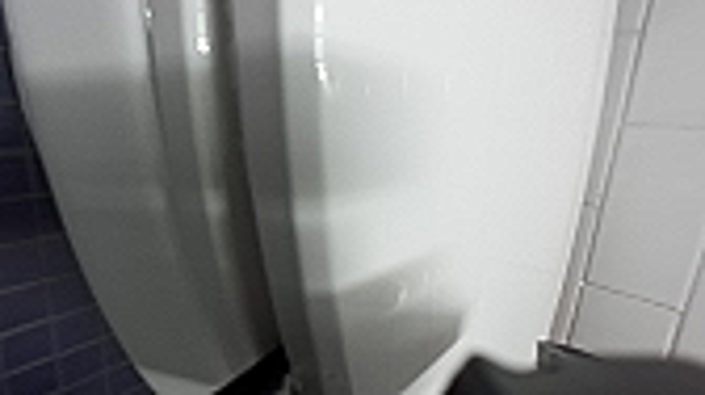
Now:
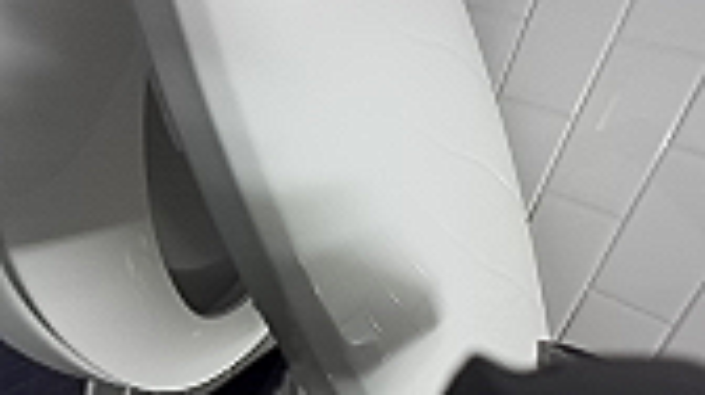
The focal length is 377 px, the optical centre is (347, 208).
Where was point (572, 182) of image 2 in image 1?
out of view
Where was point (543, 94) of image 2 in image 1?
out of view
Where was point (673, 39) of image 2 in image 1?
out of view
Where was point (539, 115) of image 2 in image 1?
out of view
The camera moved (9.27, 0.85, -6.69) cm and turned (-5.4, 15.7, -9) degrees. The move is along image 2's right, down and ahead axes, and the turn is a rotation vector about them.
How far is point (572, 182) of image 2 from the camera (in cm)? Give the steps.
Match in image 1: out of view, so can't triangulate
Depth by eye ≈ 42.8 cm
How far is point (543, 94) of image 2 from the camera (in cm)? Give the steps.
Match in image 1: out of view, so can't triangulate
Depth by eye ≈ 41.6 cm
